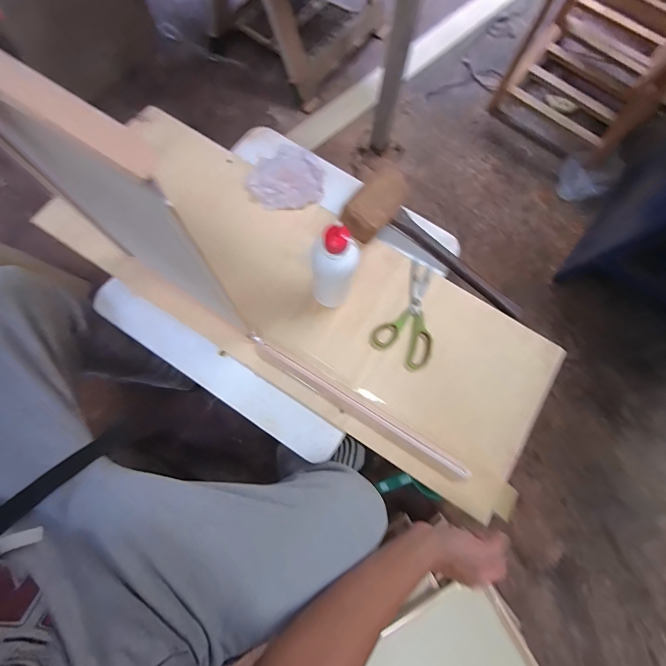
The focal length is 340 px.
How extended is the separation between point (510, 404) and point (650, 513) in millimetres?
800

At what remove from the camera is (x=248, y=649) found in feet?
1.273

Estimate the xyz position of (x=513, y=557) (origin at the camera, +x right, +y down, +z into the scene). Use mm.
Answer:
(488, 607, 913)

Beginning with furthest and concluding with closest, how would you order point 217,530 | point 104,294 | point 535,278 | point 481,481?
point 535,278 → point 104,294 → point 481,481 → point 217,530

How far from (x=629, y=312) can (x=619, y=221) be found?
0.923ft

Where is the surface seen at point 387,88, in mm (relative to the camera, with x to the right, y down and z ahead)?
(166, -747, 1036)

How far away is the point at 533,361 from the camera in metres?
0.598

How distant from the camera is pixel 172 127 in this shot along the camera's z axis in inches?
27.57

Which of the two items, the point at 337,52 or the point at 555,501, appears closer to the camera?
the point at 555,501

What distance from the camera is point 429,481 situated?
0.525 meters

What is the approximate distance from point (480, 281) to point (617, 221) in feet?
2.468

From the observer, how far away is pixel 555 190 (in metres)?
1.268

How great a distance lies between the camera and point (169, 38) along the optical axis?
1.410 meters

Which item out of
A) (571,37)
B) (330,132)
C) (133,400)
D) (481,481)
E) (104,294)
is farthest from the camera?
(571,37)

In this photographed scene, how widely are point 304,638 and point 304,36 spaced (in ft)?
6.301

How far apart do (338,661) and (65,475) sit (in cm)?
37.4

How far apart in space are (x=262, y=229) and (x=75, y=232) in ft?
1.119

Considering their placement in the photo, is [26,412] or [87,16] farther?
[87,16]

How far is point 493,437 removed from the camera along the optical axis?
0.556 m

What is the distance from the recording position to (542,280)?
3.606 ft

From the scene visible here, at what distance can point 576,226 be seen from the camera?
1.275m

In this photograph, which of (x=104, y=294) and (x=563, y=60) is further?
(x=563, y=60)

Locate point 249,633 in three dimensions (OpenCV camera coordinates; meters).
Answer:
(-0.094, 0.337, 0.380)
